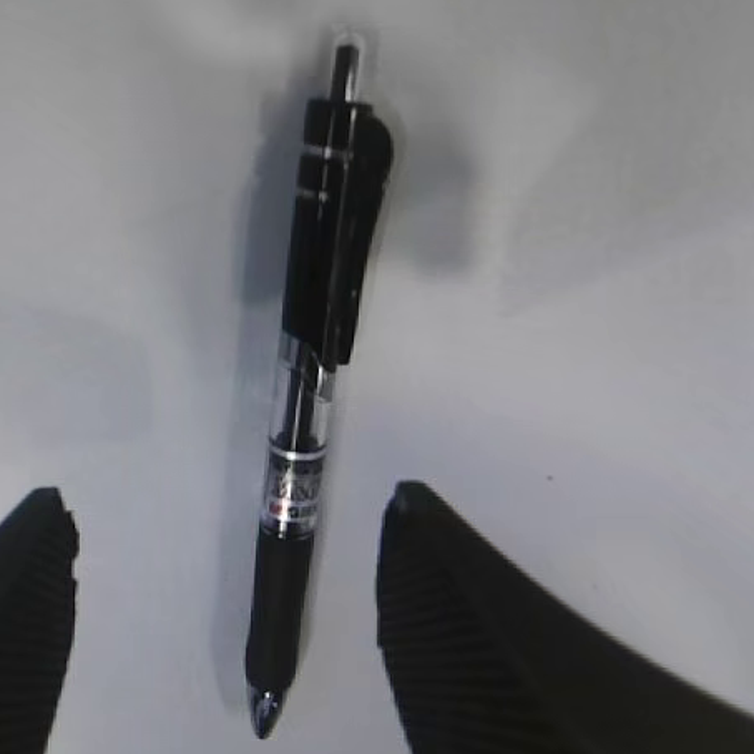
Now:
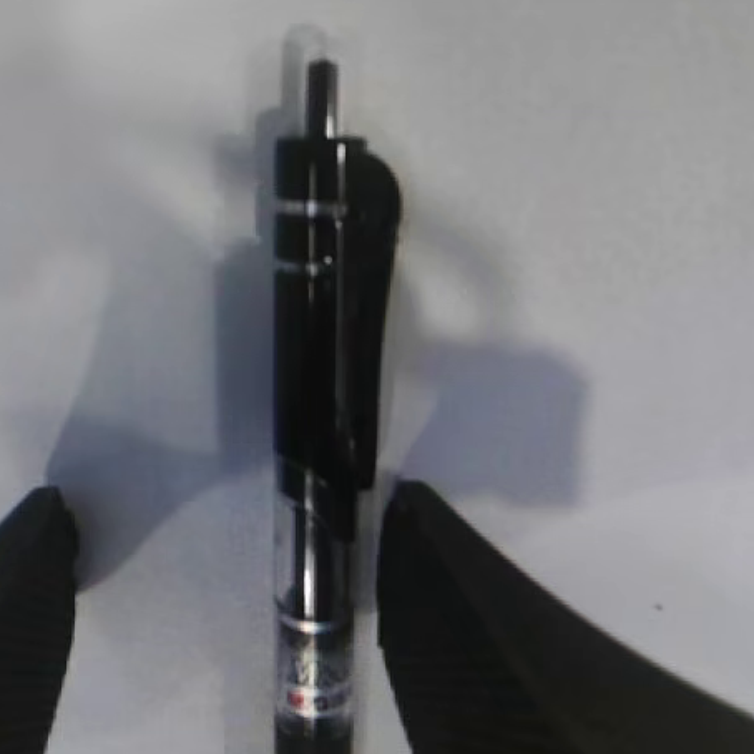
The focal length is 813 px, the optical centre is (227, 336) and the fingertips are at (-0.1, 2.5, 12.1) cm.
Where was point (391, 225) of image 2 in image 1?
[384, 169]
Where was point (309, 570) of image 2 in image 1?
[296, 415]
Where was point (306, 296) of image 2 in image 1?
[316, 216]
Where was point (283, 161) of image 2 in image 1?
[311, 116]
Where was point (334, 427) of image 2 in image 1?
[326, 312]
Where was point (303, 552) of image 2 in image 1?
[294, 403]
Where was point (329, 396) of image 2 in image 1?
[325, 288]
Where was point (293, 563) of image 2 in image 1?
[285, 411]
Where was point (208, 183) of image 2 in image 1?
[253, 126]
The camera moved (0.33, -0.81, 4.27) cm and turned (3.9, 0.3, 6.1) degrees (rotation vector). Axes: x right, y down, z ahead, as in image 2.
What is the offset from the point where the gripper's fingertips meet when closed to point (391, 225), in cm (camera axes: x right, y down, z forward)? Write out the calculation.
Match in image 1: (384, 169)
Lens distortion: small
With the camera's turn undone = (384, 169) rotated by (-3.9, -0.3, -6.1) degrees = (362, 211)
Parallax in x = 362 − 391 = -29 px
Pixels from centre = 362 − 227 = 135 px
Depth = (focal length × move right − pixels from centre × move ahead) / parallax = (813 × 0.33 − 135 × 4.27) / (-29) = (268.29 − 576.45) / (-29) = -308.16 / (-29) = 10.6 cm
Right of the camera = (x − centre x) × depth / focal length = (391 − 227) × 10.6 / 813 = 2.1 cm
Down from the camera = (y − centre y) × depth / focal length = (225 − 336) × 10.6 / 813 = -1.4 cm
Offset = (right, down, depth) − fingertips = (2.1, -1.4, 10.6) − (-0.1, 2.5, 12.1) = (2.2, -3.9, -1.5) cm
Between the fingers? no
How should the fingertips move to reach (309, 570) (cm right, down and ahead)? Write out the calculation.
Match in image 1: (296, 415)
Lens distortion: small
With the camera's turn undone = (296, 415) rotated by (-3.9, -0.3, -6.1) degrees = (303, 464)
Parallax in y = 464 − 570 = -106 px
Pixels from centre = 464 − 336 = 128 px
Depth = (focal length × move down − pixels from centre × move ahead) / parallax = (813 × (-0.81) − 128 × 4.27) / (-106) = (-658.53 − 546.56) / (-106) = -1205.09 / (-106) = 11.4 cm
Right of the camera = (x − centre x) × depth / focal length = (309 − 227) × 11.4 / 813 = 1.1 cm
Down from the camera = (y − centre y) × depth / focal length = (570 − 336) × 11.4 / 813 = 3.3 cm
Offset = (right, down, depth) − fingertips = (1.1, 3.3, 11.4) − (-0.1, 2.5, 12.1) = (1.2, 0.8, -0.7) cm
Between the fingers? yes
